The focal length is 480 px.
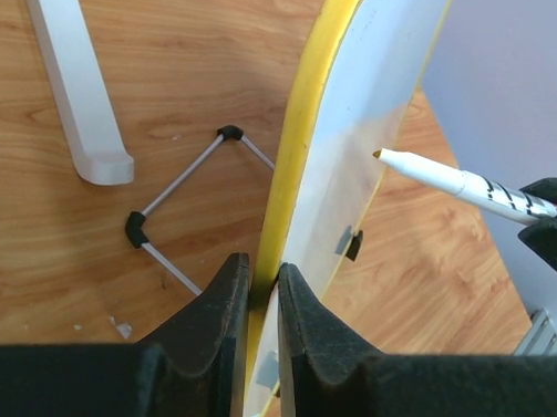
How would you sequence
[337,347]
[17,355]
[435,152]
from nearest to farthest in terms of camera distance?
1. [17,355]
2. [337,347]
3. [435,152]

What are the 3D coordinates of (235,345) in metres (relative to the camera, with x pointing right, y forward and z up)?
(-0.008, 0.083, -0.024)

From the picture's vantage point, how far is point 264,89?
482 millimetres

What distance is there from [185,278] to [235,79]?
0.214 m

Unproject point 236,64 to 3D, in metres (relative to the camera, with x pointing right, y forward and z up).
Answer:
(-0.041, 0.466, 0.140)

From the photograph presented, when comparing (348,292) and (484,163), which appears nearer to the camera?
(348,292)

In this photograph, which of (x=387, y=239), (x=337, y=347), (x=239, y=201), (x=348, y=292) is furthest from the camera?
(x=387, y=239)

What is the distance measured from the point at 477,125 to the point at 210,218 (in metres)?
0.588

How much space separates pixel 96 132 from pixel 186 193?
8.4cm

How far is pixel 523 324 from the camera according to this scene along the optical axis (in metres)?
0.707

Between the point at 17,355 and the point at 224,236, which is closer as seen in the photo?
the point at 17,355

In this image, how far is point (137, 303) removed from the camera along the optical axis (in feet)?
0.994

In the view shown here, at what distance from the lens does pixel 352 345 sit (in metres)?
0.081

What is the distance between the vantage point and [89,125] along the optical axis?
0.997ft

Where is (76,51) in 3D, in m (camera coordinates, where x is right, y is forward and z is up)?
(-0.136, 0.318, 0.106)

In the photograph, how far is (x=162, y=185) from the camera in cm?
35.1

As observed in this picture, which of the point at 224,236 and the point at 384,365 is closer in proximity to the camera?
the point at 384,365

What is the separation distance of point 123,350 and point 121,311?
279mm

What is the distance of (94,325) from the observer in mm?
279

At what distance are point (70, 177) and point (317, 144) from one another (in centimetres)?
23.2

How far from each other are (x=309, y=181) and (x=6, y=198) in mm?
218

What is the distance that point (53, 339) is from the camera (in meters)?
0.261

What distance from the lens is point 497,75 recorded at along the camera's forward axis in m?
0.764
